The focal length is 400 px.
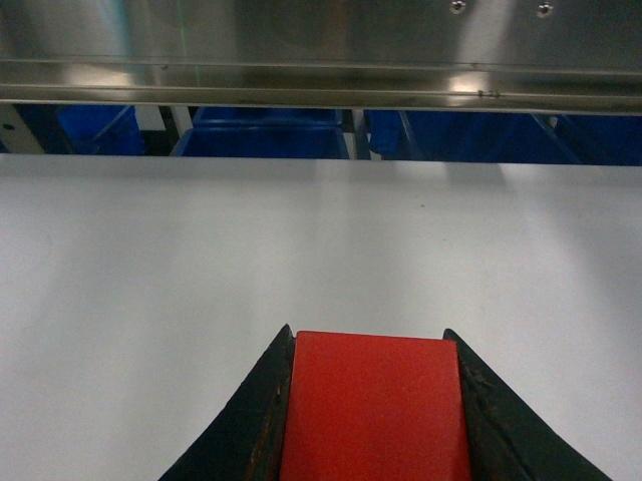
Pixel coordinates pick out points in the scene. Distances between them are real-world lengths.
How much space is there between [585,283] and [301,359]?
1.098 feet

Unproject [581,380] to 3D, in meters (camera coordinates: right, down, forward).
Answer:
(0.174, 0.091, 0.283)

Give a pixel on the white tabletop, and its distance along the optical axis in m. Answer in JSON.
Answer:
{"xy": [302, 242], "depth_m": 0.353}

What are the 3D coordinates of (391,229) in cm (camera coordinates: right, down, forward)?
(5.4, -1.8, 36.4)

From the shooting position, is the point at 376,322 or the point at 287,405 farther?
the point at 376,322

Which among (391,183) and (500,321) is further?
(391,183)

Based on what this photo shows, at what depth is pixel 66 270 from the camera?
32.8 centimetres

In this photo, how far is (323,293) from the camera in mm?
321

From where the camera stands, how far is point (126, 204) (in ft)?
1.231

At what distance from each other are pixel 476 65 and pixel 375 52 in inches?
3.08

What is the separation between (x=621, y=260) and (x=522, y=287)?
0.102 meters

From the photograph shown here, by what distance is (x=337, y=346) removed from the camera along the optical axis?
3.28 inches

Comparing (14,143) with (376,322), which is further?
(14,143)

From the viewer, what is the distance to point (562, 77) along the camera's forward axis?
313 millimetres

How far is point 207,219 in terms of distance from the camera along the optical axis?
366 mm

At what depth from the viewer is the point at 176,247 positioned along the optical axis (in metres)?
0.346

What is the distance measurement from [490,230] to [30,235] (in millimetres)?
407

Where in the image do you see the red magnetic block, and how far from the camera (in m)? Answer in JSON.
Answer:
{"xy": [373, 406], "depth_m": 0.076}

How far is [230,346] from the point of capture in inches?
11.46
